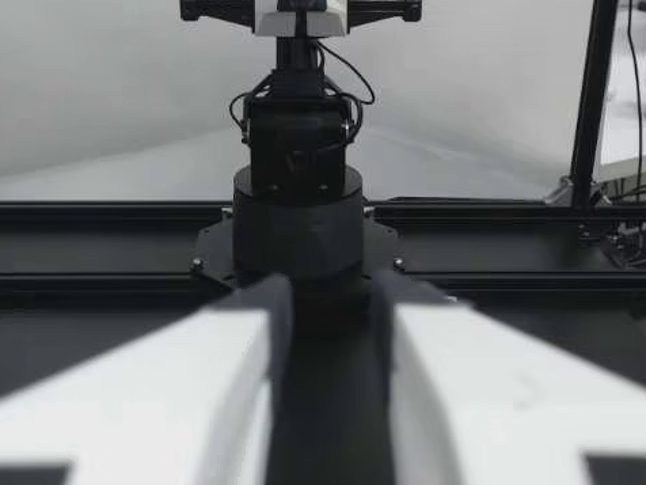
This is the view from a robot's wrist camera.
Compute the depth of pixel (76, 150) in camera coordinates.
That's 938 mm.

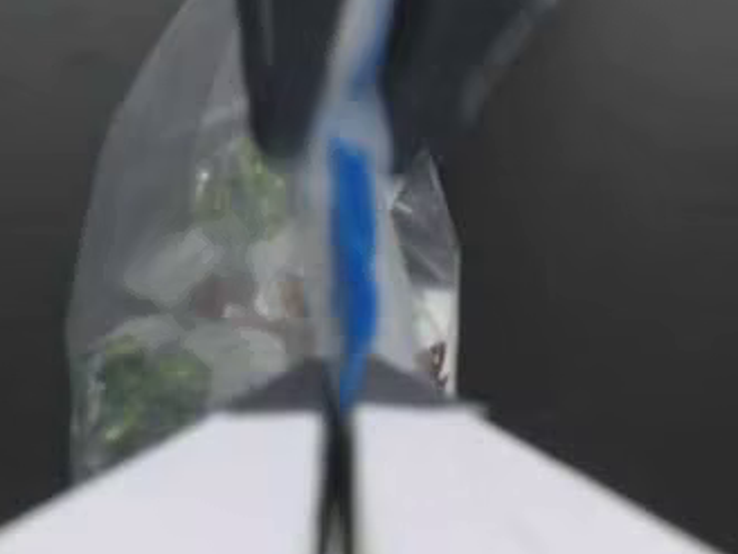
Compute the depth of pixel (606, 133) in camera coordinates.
That's 357 mm.

